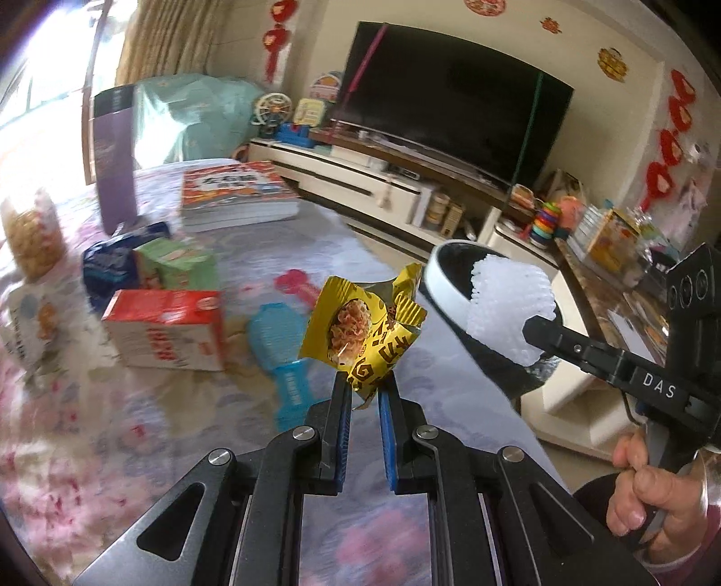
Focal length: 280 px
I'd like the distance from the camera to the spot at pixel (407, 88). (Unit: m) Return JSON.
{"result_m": 1.067}
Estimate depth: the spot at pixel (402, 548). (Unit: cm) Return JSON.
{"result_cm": 11.5}
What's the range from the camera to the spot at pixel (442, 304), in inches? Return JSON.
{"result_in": 11.0}
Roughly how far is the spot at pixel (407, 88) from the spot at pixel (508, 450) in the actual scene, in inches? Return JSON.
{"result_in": 60.7}
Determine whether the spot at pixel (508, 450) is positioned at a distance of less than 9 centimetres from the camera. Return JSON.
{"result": true}
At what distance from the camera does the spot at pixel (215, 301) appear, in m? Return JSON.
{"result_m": 0.153}
